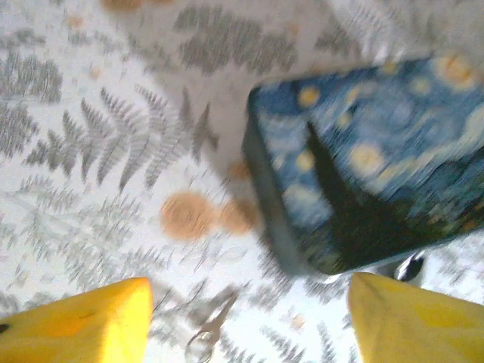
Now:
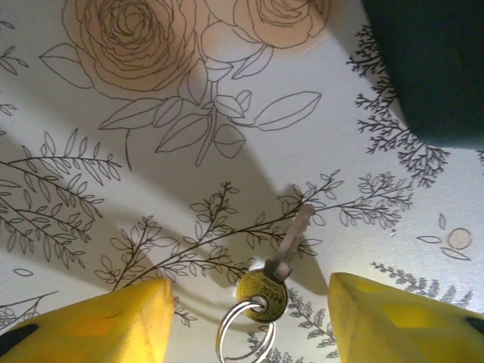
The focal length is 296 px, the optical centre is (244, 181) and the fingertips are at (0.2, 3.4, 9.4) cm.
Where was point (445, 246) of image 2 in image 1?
[290, 326]
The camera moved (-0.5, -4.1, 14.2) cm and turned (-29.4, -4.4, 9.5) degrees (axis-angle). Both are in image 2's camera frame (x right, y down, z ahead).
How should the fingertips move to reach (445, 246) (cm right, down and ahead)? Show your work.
In image 1: (290, 326)
Lens distortion: small
Without the rotation = (290, 326) rotated by (29.4, 4.4, -9.5) degrees = (318, 155)
Disparity in x = 318 − 445 = -127 px
Pixels from centre = 318 − 244 = 74 px
Depth = (focal length × move right − pixels from centre × move ahead) / disparity = (296 × (-0.5) − 74 × 14.2) / (-127) = (-148 − 1050.8) / (-127) = -1198.8 / (-127) = 9.4 cm
Right of the camera = (x − centre x) × depth / focal length = (445 − 244) × 9.4 / 296 = 6.4 cm
Down from the camera = (y − centre y) × depth / focal length = (246 − 181) × 9.4 / 296 = 2.1 cm
From the fingertips = (right, down, depth) − fingertips = (6.4, 2.1, 9.4) − (0.2, 3.4, 9.4) = (6.2, -1.3, 0.0) cm
Between the fingers? no
